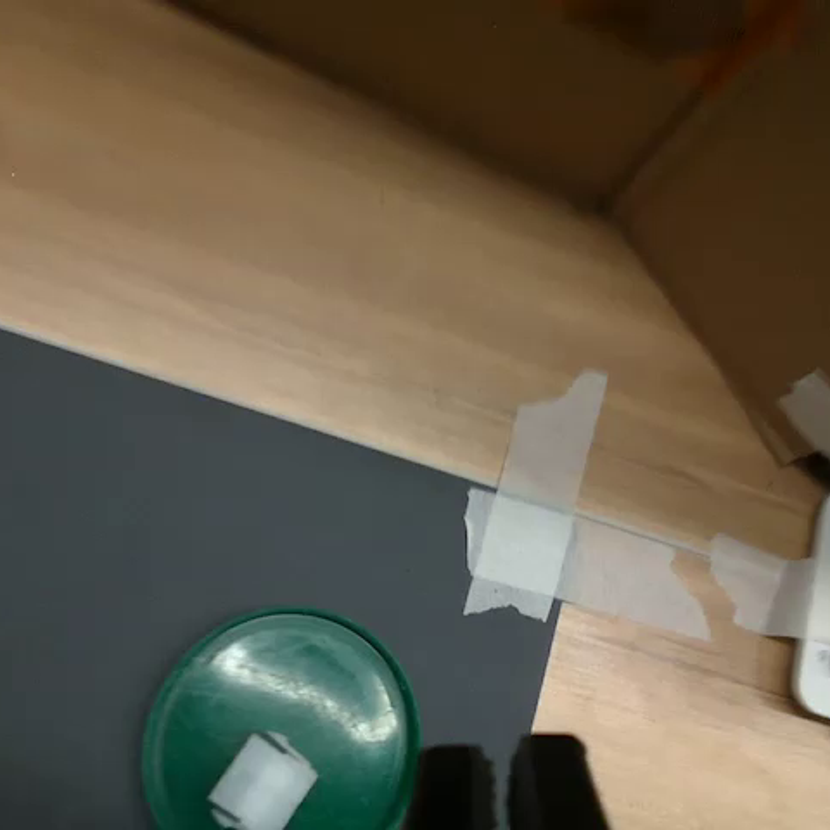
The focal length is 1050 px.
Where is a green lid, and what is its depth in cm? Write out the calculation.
Pixel: (294, 673)
Endpoints: (147, 719), (417, 719)
Span in the image = 417 - 147 = 270 px
True span ≈ 8.8 cm
Distance = focal length · true span / span in the image = 1050 · 8.8 / 270 = 34.2 cm
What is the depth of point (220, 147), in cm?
39.3
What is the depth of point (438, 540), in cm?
38.0
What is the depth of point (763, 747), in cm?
38.8
